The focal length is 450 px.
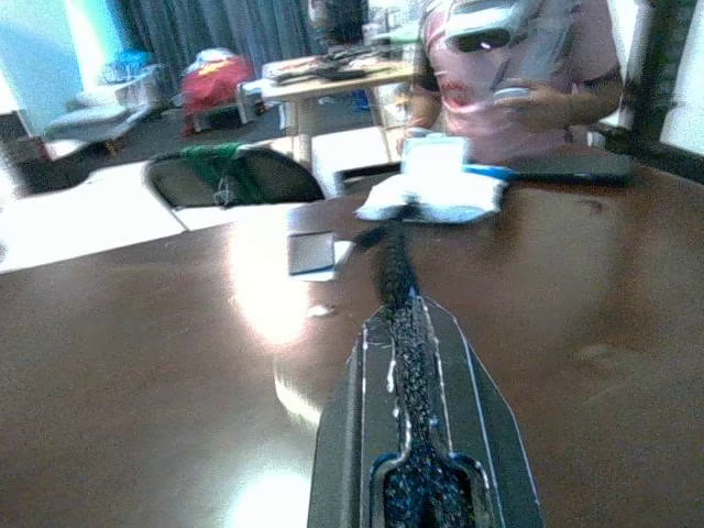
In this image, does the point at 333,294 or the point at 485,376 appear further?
the point at 333,294

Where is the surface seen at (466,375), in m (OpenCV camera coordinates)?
(0.019, 0.020, 0.078)

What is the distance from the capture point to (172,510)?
26.7cm

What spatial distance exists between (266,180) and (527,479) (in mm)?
929

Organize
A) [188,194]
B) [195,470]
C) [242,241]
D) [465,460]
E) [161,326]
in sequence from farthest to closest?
[188,194], [242,241], [161,326], [195,470], [465,460]

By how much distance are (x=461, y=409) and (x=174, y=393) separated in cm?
33.8

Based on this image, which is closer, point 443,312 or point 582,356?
point 443,312

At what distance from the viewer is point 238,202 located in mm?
996

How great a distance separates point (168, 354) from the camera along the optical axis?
40.0cm

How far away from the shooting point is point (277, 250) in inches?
21.42

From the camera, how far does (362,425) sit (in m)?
0.073

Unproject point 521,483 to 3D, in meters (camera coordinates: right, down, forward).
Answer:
(0.023, 0.030, 0.061)

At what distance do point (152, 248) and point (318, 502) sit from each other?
2.006 feet

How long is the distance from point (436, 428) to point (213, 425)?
29.2 centimetres

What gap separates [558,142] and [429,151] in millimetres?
383

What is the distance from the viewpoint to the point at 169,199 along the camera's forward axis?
1067 millimetres

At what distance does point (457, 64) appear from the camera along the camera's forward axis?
2.818 ft

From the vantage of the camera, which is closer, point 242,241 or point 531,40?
point 242,241

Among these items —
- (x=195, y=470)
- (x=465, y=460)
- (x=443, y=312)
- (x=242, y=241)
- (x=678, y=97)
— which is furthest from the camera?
(x=678, y=97)

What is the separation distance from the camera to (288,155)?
2.980 feet

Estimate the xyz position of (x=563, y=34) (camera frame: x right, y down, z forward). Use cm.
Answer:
(37.3, -40.8, 79.7)

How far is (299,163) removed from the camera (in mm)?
916

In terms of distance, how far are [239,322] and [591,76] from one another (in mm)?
784
